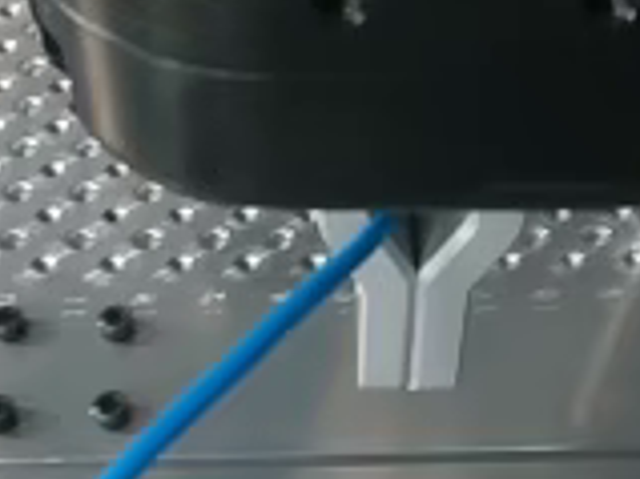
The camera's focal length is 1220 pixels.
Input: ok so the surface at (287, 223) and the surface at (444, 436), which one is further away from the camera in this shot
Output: The surface at (287, 223).
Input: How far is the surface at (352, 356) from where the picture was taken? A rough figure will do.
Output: Approx. 34 centimeters.
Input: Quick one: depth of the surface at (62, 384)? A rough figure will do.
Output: Approx. 33 centimeters.
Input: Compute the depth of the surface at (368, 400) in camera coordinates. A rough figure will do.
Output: Approx. 33 centimeters.
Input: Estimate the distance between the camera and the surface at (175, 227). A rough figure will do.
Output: Approx. 37 centimeters.
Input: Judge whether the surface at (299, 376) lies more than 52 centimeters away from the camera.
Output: No.
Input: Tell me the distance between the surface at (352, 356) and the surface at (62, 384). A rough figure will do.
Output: Approx. 8 centimeters.
